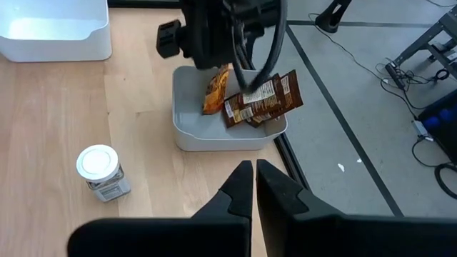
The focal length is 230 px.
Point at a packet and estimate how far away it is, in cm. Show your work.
Position in the image: (246, 106)
Endpoints: (224, 117), (283, 88)
Span in pixels = sqrt((283 - 224)^2 + (117 - 88)^2) = 66 px
Actual span ≈ 12.4 cm
Distance from the camera = focal length * actual span / span in pixels = 230 * 12.4 / 66 = 43.2 cm
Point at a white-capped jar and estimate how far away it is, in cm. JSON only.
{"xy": [98, 168], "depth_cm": 26.8}
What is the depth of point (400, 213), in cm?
142.9
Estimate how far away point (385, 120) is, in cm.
182.6
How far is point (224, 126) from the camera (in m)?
0.460
